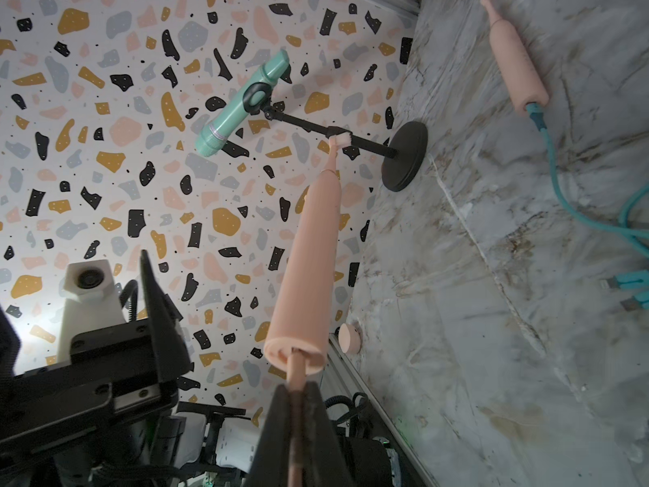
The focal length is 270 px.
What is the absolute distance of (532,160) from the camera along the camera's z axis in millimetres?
280

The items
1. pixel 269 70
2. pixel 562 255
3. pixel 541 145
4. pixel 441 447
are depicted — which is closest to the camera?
pixel 562 255

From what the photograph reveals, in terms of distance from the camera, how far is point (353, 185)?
2.132 ft

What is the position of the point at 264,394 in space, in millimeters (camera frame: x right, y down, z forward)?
(-146, 334, 638)

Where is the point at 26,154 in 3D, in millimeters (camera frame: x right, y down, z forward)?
(-592, -166, 482)

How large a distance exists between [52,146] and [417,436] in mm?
779

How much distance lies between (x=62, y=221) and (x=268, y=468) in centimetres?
69.4

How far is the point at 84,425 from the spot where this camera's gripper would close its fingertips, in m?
0.150

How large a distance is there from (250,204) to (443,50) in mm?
437

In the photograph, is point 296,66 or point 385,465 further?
point 296,66

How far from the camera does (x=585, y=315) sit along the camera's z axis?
216 millimetres

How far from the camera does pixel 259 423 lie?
2.102 ft

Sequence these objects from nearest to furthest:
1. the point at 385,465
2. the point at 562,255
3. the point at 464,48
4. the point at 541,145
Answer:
the point at 562,255
the point at 541,145
the point at 385,465
the point at 464,48

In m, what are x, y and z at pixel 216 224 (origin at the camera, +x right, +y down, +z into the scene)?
(-0.241, -0.039, 0.582)

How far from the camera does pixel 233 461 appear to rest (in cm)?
36.7

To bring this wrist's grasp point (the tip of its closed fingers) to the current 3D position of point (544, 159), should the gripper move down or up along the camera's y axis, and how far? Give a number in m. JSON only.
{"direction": "up", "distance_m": 0.121}

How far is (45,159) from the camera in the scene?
49.1 cm

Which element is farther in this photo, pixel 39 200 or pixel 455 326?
pixel 39 200

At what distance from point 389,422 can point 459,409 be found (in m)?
0.132

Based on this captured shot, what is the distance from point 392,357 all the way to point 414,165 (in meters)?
0.280

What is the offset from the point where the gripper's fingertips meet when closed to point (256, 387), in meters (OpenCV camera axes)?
(-0.154, 0.266, 0.536)

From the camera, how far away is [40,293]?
1.649ft

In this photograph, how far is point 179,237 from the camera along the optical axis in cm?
56.5

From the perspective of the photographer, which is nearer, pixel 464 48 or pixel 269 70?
pixel 269 70

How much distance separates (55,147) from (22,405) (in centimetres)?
57.7

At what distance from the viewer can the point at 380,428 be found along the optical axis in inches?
15.46

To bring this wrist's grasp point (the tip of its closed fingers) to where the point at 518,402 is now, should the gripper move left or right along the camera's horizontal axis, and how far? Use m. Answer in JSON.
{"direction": "right", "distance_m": 0.168}
